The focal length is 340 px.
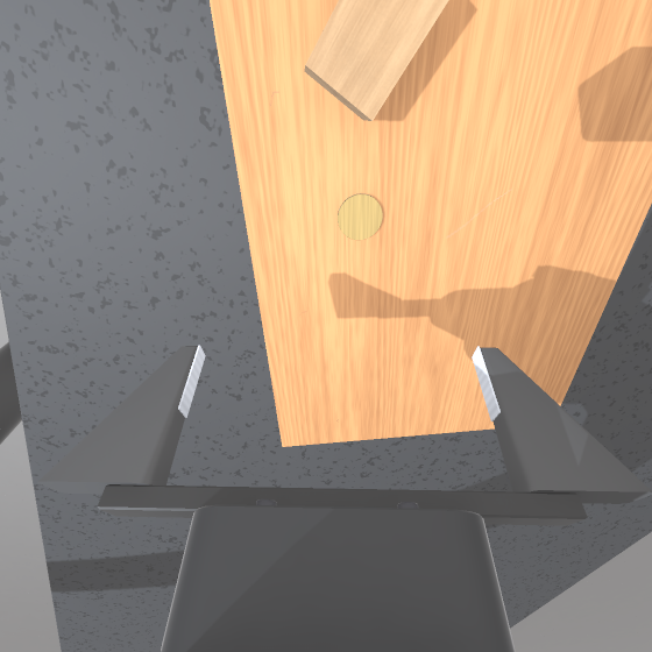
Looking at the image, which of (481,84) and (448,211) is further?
(448,211)

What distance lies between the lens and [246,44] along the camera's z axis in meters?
0.14

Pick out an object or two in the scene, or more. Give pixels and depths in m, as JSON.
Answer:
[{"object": "block", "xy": [369, 49], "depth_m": 0.123}, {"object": "coin", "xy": [360, 217], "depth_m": 0.174}]

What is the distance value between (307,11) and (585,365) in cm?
26.7

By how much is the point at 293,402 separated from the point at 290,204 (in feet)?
0.44

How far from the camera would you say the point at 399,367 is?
230 millimetres

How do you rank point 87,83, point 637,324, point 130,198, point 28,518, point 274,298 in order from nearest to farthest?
point 87,83 < point 130,198 < point 274,298 < point 637,324 < point 28,518

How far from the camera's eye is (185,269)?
7.24 inches

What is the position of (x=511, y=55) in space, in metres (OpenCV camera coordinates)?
(0.079, -0.115, 0.144)

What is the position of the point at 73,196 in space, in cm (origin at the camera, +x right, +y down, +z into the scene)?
(-11.9, -6.1, 16.1)

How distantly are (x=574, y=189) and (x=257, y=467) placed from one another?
279 millimetres

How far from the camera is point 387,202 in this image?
17.3cm

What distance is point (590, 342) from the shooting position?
23.2cm

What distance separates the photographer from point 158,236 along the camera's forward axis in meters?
0.17

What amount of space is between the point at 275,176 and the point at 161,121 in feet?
0.17

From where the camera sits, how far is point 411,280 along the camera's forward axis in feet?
0.65

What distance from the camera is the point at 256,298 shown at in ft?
0.64

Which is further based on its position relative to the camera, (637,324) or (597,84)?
(637,324)
